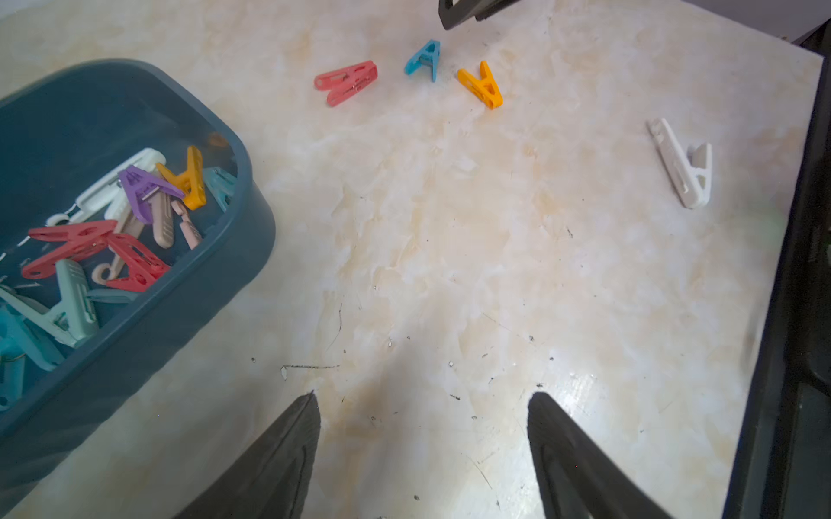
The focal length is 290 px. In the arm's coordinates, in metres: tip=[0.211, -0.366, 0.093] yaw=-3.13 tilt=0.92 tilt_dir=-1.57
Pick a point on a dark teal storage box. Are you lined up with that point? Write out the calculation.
Dark teal storage box: at (108, 109)
Where the gripper would land if it went straight down: (414, 408)
Gap right in the image ≈ -0.210 m
Gap up in the image ≈ 0.170 m
Image right, in the arm's axes = (cos(yaw), sin(yaw)) = (cos(-3.13), sin(-3.13)) = (-1.000, -0.012)
Image up, in the arm's axes = (-sin(yaw), cos(yaw)) = (0.012, -1.000)
Move = gap right × image right + gap up × image up = -0.210 × (-1.000, -0.012) + 0.170 × (0.012, -1.000) = (0.212, -0.167) m
Goal = tip + move = (0.211, -0.366) + (0.212, -0.167) = (0.423, -0.533) m
Length of the move = √(0.212² + (-0.167)²) = 0.270 m
Lined up (within 0.02 m)? 0.270 ≥ 0.02, so no
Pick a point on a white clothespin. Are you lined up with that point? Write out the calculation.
White clothespin: at (688, 166)
Where the gripper would land if it went straight down: (414, 408)
Gap right in the image ≈ 0.215 m
Gap up in the image ≈ 0.158 m
Image right, in the arm's axes = (cos(yaw), sin(yaw)) = (cos(-3.13), sin(-3.13)) = (-1.000, -0.012)
Image up, in the arm's axes = (-sin(yaw), cos(yaw)) = (0.012, -1.000)
Move = gap right × image right + gap up × image up = 0.215 × (-1.000, -0.012) + 0.158 × (0.012, -1.000) = (-0.213, -0.161) m
Goal = tip + move = (0.211, -0.366) + (-0.213, -0.161) = (-0.002, -0.527) m
Length of the move = √((-0.213)² + (-0.161)²) = 0.267 m
Lined up (within 0.02 m)? 0.267 ≥ 0.02, so no
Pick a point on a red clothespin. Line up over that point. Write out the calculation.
Red clothespin: at (347, 80)
Where the gripper would land if it went straight down: (414, 408)
Gap right in the image ≈ -0.059 m
Gap up in the image ≈ 0.241 m
Image right, in the arm's axes = (cos(yaw), sin(yaw)) = (cos(-3.13), sin(-3.13)) = (-1.000, -0.012)
Image up, in the arm's axes = (-sin(yaw), cos(yaw)) = (0.012, -1.000)
Move = gap right × image right + gap up × image up = -0.059 × (-1.000, -0.012) + 0.241 × (0.012, -1.000) = (0.062, -0.240) m
Goal = tip + move = (0.211, -0.366) + (0.062, -0.240) = (0.273, -0.606) m
Length of the move = √(0.062² + (-0.240)²) = 0.248 m
Already lined up (within 0.02 m)? 0.248 ≥ 0.02, so no
